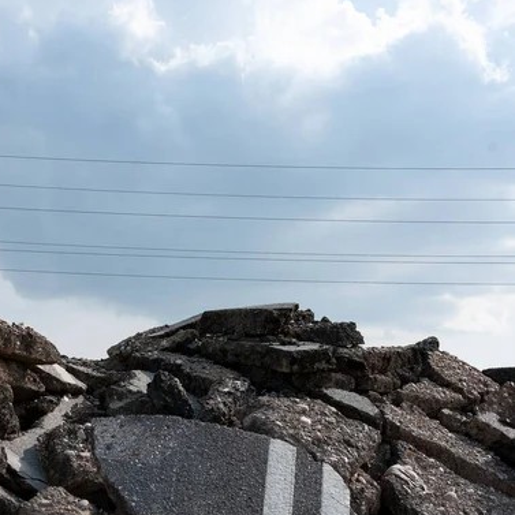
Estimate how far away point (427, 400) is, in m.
4.346
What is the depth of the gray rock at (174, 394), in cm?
338.9
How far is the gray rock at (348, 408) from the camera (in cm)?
380.3
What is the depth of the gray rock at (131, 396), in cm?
353.9
